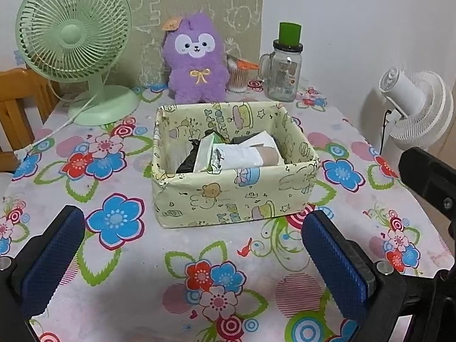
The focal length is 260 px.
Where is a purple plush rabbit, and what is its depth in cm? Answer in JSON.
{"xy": [192, 49], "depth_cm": 56.1}
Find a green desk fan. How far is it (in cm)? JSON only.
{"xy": [73, 20], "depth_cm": 37.4}
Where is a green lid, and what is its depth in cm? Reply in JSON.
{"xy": [289, 32], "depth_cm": 52.5}
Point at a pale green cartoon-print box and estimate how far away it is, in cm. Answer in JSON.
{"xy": [246, 193], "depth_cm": 28.8}
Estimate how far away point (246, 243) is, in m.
0.301
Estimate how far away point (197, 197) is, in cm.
28.2
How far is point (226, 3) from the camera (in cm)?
59.8
